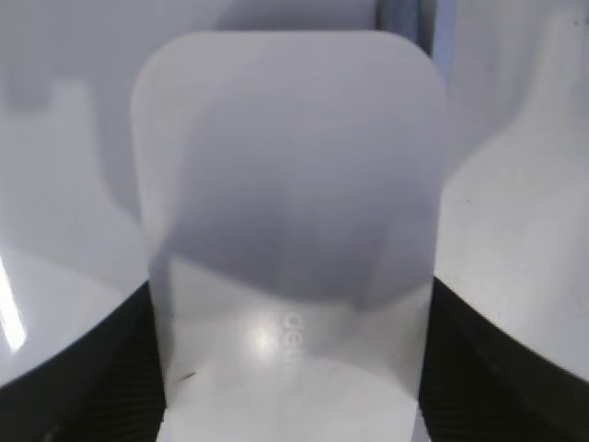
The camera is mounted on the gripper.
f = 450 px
**Question:** If I'm looking through this camera, how far away is the white rounded plastic eraser located at (290,222)? Tell me briefly.
**Answer:** 9.1 cm.

**Question:** the depth at pixel (568,307)? Tell me briefly.
**Answer:** Maybe 15.8 cm.

**Question:** Would pixel (492,40) be farther from the viewpoint than pixel (437,137)?
**Answer:** Yes

**Question:** Please tell me the depth of pixel (436,168) as seen from the camera. Tell me briefly.
**Answer:** Close to 8.8 cm.

**Question:** Identify the one closer to the camera: pixel (327,319) or pixel (70,272). Tell me briefly.
**Answer:** Pixel (327,319) is the nearer one.

**Question:** Need depth of pixel (324,293) from the camera. Tell me briefly.
**Answer:** Depth: 9.6 cm.

